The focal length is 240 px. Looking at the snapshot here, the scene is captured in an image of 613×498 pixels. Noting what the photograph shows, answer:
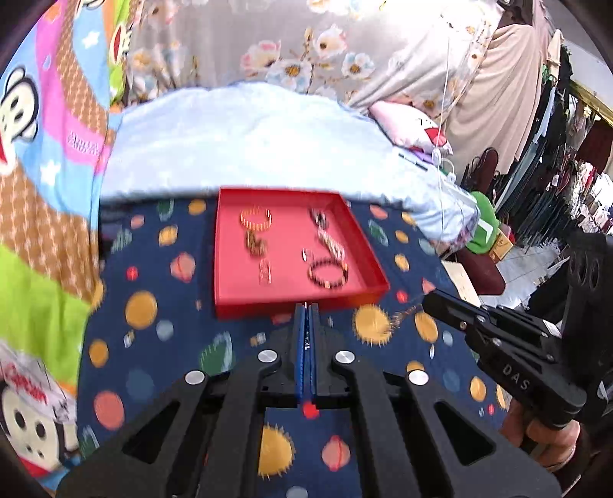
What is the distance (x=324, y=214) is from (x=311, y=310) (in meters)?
0.395

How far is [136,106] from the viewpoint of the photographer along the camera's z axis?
2.071 ft

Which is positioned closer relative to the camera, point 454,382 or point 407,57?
point 454,382

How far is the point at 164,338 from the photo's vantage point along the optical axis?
0.812ft

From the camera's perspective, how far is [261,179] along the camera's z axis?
1.544 ft

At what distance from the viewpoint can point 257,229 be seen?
415 mm

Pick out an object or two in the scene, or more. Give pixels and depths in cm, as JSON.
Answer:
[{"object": "red tray", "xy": [230, 245], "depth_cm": 37.8}]

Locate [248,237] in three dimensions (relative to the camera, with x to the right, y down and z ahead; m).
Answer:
(-0.098, -0.019, 0.387)

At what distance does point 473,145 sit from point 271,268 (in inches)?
55.08

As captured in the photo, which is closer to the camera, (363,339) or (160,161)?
(363,339)

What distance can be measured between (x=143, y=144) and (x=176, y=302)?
457 mm

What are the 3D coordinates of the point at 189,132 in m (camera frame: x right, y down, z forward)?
(-0.336, -0.333, 0.555)

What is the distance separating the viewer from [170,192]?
396mm

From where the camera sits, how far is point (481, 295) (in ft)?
3.337

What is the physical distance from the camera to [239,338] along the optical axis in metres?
0.279

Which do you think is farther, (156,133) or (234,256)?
(156,133)

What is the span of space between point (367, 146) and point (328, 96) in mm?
495

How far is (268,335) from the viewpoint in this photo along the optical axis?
292 millimetres
